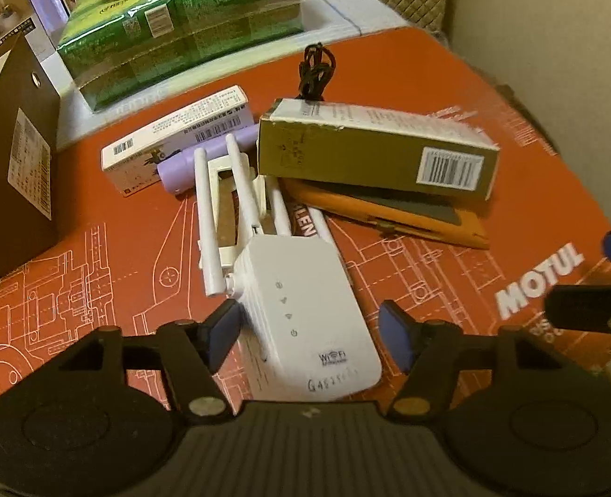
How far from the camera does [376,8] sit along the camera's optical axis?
1.214 feet

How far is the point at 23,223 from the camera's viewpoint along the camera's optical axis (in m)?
0.214

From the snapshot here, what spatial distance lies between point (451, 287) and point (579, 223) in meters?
0.131

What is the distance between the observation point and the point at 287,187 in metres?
0.223

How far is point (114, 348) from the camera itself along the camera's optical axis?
3.11 inches

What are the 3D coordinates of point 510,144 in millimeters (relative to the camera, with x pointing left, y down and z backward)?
(-176, -87, -254)

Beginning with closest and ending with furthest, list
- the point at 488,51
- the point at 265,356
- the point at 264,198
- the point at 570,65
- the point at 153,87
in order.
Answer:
the point at 265,356 → the point at 264,198 → the point at 153,87 → the point at 570,65 → the point at 488,51

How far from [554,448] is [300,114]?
0.190 m

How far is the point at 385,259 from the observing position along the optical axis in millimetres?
220

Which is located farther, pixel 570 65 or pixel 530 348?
pixel 570 65

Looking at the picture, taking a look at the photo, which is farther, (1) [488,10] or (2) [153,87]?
(1) [488,10]

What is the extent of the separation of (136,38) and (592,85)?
0.833 m

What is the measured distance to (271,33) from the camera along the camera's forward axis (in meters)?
0.332

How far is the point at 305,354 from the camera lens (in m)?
0.147

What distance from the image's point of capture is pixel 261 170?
199 millimetres

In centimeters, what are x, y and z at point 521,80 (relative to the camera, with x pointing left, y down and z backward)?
(-55.1, -41.6, -68.6)

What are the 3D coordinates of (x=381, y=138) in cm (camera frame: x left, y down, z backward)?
(-4.2, -6.0, -18.3)

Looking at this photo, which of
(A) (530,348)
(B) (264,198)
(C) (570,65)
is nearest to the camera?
(A) (530,348)

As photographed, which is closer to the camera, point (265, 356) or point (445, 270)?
point (265, 356)

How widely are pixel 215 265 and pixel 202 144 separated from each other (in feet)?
0.409

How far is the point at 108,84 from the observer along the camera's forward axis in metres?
0.300

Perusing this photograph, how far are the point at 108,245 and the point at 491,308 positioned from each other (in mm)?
279

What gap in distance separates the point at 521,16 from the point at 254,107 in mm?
744
